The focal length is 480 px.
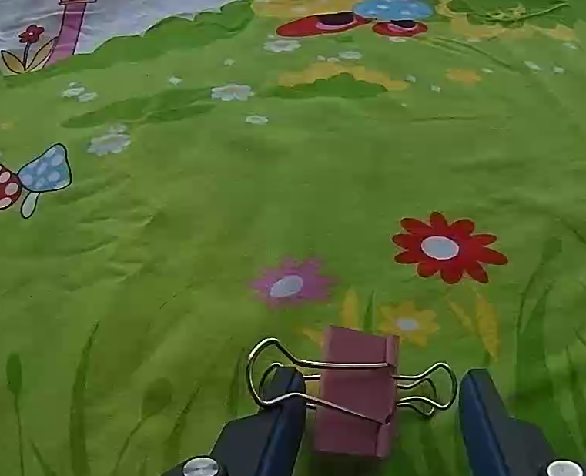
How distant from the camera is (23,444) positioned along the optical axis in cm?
12.2

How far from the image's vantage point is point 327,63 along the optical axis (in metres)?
0.243

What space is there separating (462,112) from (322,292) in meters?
0.124

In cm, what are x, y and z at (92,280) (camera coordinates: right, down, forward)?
(-7.2, 1.4, 15.8)

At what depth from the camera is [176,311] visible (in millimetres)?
151

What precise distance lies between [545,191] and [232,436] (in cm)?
16.5

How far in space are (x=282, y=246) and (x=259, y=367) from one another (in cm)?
4.5

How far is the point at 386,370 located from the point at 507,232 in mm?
88

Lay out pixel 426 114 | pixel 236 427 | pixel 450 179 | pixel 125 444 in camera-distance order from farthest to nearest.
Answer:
pixel 426 114, pixel 450 179, pixel 125 444, pixel 236 427

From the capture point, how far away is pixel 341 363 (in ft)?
0.375

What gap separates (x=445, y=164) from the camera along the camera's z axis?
0.636 ft

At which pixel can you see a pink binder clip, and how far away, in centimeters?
[354,390], 11.3 centimeters

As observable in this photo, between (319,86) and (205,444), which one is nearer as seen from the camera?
(205,444)

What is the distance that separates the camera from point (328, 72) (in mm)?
237

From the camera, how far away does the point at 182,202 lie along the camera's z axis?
180 mm

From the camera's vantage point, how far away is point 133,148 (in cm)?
20.1

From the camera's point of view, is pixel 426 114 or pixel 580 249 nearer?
pixel 580 249

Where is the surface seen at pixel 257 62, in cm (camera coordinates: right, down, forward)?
(-2.2, -9.4, 24.4)
